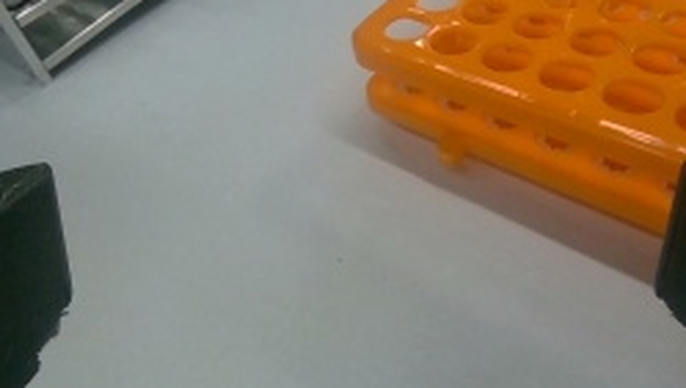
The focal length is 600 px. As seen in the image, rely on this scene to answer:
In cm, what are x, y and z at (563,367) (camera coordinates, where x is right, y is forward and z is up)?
(6.8, 18.9, -5.4)

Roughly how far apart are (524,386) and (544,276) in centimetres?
4.2

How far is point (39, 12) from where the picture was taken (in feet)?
1.078

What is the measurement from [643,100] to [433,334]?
10.2 centimetres

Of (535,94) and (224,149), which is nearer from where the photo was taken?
(535,94)

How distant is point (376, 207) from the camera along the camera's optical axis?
0.802 ft

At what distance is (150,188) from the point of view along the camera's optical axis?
0.274 metres

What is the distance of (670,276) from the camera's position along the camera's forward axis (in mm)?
85

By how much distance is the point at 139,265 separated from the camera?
0.802 feet

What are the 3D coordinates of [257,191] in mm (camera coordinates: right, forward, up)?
(-38, 261, 1)

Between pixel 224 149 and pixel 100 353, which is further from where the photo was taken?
pixel 224 149

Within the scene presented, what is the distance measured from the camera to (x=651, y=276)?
0.672ft

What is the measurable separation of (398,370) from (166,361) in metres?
0.083

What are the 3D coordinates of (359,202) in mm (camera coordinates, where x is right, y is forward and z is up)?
(7, 248, -3)

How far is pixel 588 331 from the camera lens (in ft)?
0.643

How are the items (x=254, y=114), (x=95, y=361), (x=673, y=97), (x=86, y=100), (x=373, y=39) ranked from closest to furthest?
(x=673, y=97) → (x=95, y=361) → (x=373, y=39) → (x=254, y=114) → (x=86, y=100)

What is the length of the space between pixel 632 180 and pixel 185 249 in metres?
0.169

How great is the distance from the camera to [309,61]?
319 millimetres

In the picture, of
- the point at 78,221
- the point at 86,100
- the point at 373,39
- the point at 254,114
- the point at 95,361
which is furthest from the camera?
the point at 86,100

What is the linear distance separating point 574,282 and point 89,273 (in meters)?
0.189

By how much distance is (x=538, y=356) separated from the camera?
0.193 metres

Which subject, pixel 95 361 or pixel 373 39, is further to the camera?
pixel 373 39

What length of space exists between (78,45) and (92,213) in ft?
0.455
